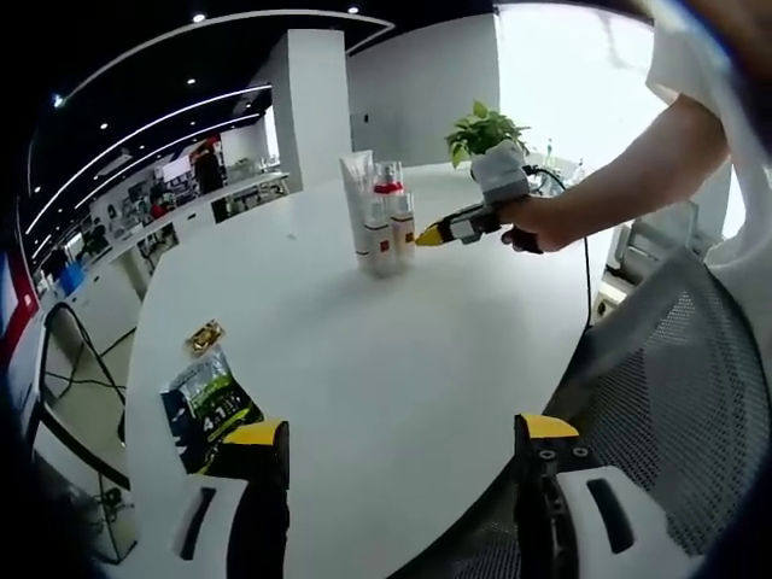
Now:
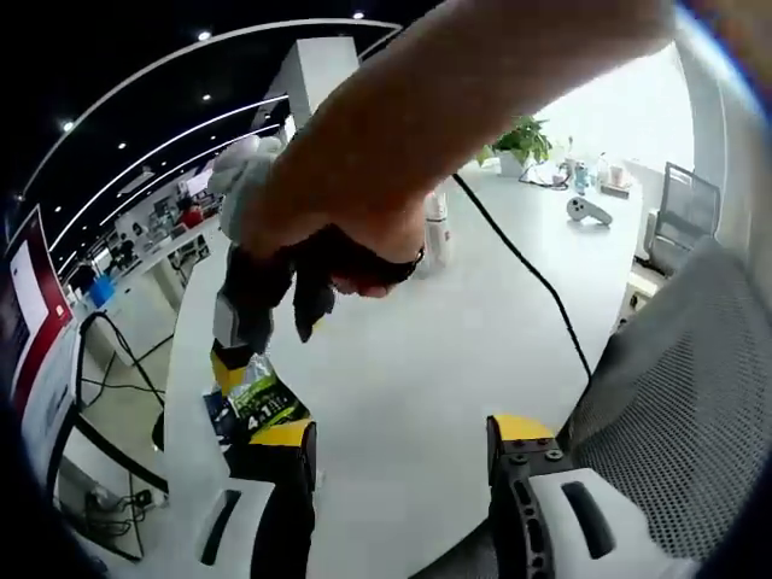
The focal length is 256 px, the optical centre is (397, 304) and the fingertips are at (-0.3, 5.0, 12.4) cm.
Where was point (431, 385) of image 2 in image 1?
[397, 384]
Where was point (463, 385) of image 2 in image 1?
[429, 386]
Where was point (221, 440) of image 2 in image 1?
[177, 442]
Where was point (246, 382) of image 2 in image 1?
[203, 382]
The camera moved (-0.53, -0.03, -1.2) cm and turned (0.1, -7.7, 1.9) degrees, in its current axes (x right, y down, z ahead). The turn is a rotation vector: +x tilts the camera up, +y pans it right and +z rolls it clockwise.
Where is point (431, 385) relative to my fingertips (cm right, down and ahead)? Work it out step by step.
Match in image 1: (397, 384)
Lens distortion: small
Without the rotation = (397, 384) rotated by (-0.1, 7.7, -1.9) degrees = (434, 385)
Shift in x = 434 - 431 = 3 px, too small to triangulate
Estimated depth ≈ 23.7 cm
Right of the camera ≈ 3.2 cm
Down from the camera ≈ 7.8 cm
Offset = (right, down, depth) - fingertips = (3.2, 7.8, 23.7) - (-0.3, 5.0, 12.4) = (3.5, 2.8, 11.3) cm
Is that point where the fingertips would close? no
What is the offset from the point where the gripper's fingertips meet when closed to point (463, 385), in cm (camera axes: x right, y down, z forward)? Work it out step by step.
Match in image 1: (429, 386)
Lens distortion: small
Without the rotation = (429, 386) rotated by (-0.1, 7.7, -1.9) degrees = (468, 387)
Shift in x = 468 - 463 = 5 px, too small to triangulate
Estimated depth ≈ 22.9 cm
Right of the camera ≈ 6.3 cm
Down from the camera ≈ 7.7 cm
Offset = (right, down, depth) - fingertips = (6.3, 7.7, 22.9) - (-0.3, 5.0, 12.4) = (6.6, 2.7, 10.5) cm
Is that point where the fingertips would close? no
